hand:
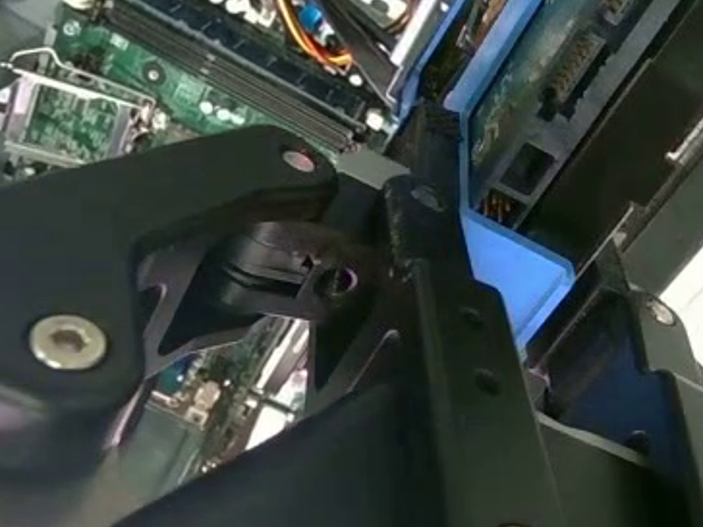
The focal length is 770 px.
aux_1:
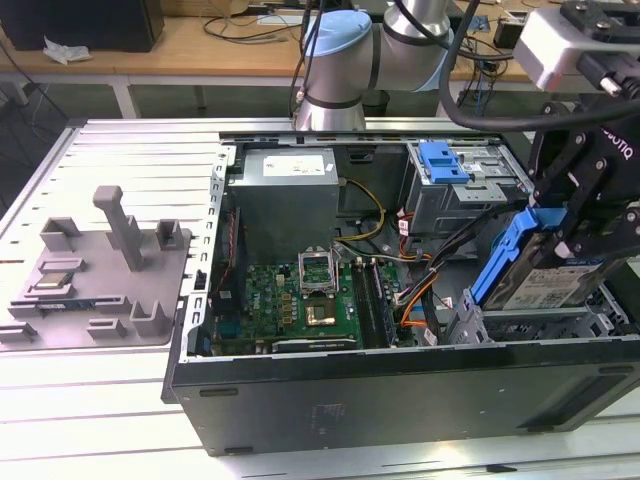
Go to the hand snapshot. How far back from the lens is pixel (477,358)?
8.6 cm
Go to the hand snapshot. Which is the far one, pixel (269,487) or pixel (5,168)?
pixel (5,168)
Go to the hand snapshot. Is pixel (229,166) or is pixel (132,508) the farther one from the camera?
pixel (229,166)
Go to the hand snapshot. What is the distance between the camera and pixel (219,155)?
10.7 cm
